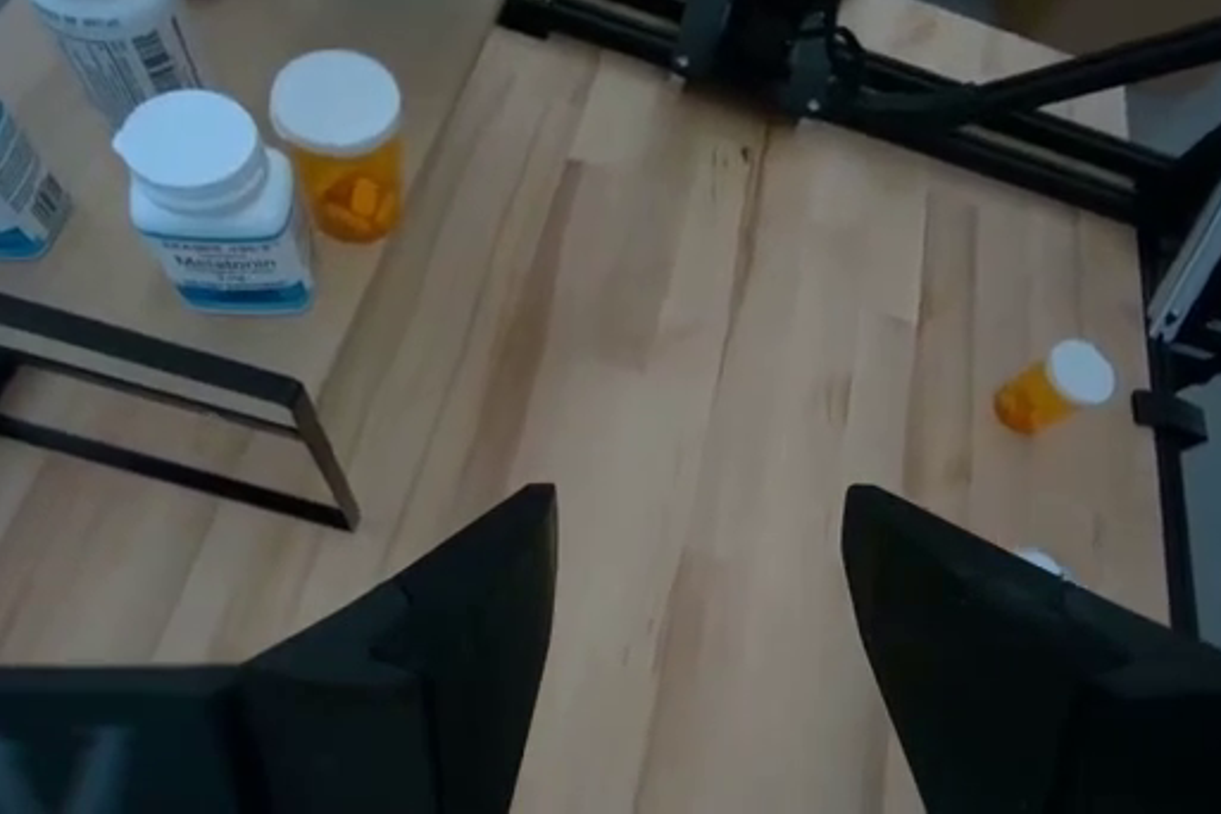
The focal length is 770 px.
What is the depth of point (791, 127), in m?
0.618
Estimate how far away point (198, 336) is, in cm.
29.8
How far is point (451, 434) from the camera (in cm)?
45.9
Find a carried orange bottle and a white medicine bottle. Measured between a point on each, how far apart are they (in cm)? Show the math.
Carried orange bottle: at (334, 103), depth ~ 27.7 cm
White medicine bottle: at (105, 1), depth ~ 27.6 cm
Gap across the image ~ 9.1 cm
Depth gap = 27.7 - 27.6 = 0.1 cm
Total distance = sqrt(gap across the image**2 + depth gap**2) = sqrt(9.1**2 + 0.1**2) = 9.1 cm
